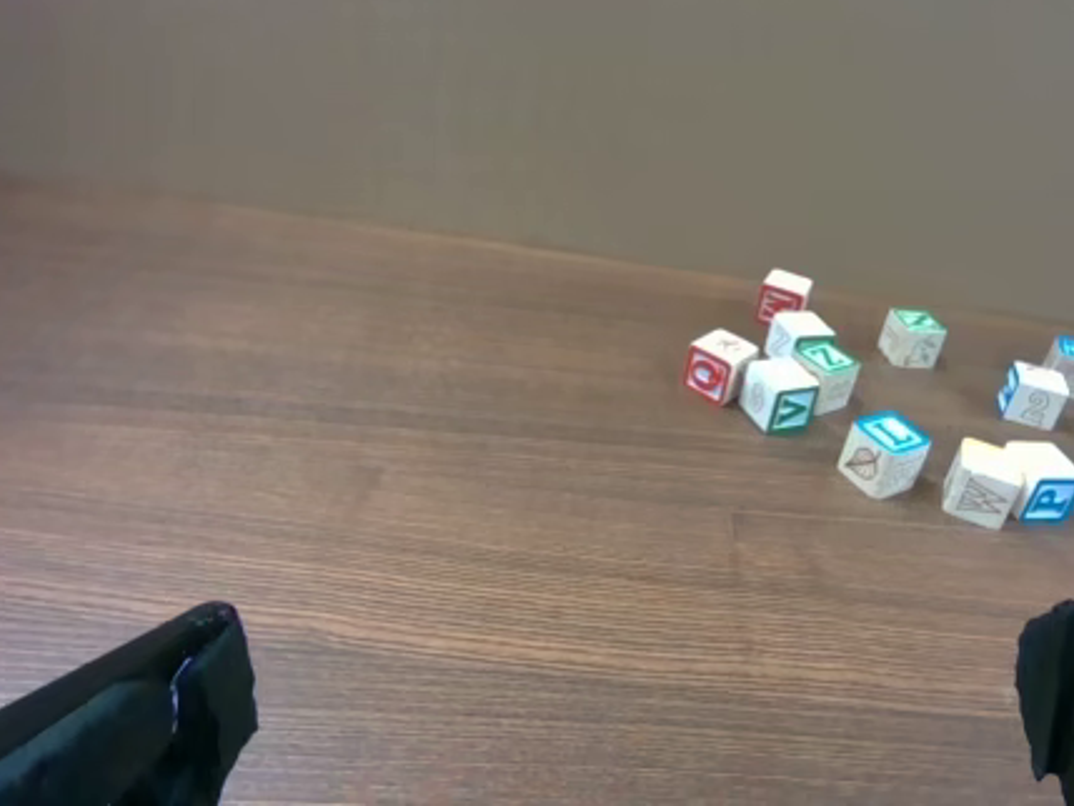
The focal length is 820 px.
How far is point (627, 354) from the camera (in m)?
0.50
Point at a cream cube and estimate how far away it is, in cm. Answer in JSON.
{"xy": [985, 476], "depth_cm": 39.7}
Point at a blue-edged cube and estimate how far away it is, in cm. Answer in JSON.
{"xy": [1052, 476], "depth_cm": 40.5}
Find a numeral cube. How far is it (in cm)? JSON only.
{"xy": [879, 464], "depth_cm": 40.5}
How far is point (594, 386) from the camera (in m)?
0.46
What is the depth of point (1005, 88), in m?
0.57
